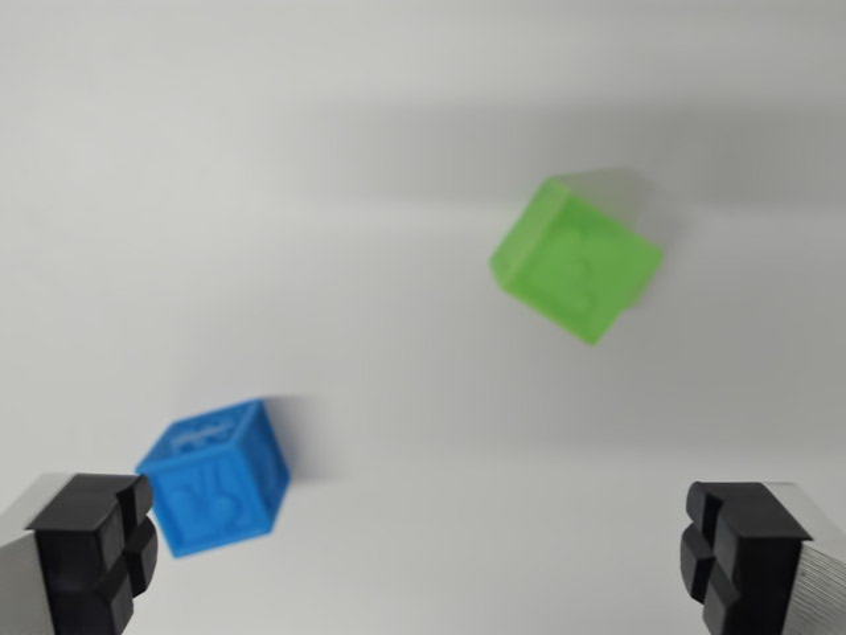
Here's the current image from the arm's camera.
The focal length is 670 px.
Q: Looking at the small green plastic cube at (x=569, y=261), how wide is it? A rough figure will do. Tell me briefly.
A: The true width of the small green plastic cube at (x=569, y=261) is 7 cm.
